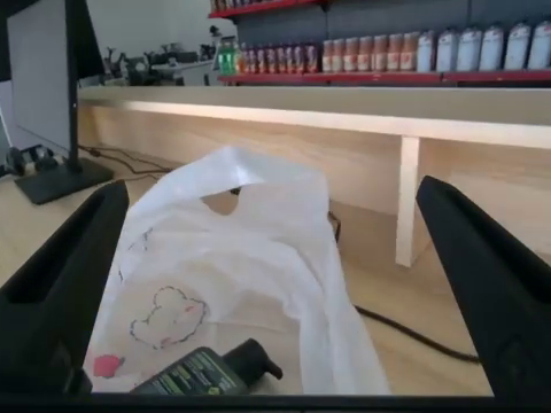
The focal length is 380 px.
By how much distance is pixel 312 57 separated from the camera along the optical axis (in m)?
2.32

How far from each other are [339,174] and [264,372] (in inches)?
13.79

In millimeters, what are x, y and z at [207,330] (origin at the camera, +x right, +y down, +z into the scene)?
(-69, 125, 373)

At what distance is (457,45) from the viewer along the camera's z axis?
5.740ft

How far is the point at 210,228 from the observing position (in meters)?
0.36

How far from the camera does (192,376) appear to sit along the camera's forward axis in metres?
0.29

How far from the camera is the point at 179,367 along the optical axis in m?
0.29

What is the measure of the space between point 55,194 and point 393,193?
64.4cm

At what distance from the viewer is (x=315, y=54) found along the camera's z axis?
2307mm

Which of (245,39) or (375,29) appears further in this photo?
(245,39)

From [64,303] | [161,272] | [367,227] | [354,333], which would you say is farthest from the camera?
[367,227]

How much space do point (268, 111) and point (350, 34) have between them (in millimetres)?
1946

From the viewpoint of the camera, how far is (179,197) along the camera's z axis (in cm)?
32.6

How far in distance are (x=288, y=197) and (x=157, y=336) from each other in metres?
0.19

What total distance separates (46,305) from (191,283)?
1.109 feet

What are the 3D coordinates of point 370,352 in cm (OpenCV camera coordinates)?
(7.0, 11.0, 28.7)

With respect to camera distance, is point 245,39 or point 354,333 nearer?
point 354,333

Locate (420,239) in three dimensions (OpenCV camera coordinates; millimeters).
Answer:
(168, 38, 452)

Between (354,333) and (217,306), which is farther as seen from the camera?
(217,306)

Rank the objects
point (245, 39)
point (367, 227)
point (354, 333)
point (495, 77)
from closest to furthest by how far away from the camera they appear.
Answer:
point (354, 333) < point (367, 227) < point (495, 77) < point (245, 39)

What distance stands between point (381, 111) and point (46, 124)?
64.0cm

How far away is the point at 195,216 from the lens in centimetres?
34.4

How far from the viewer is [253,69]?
266.7cm
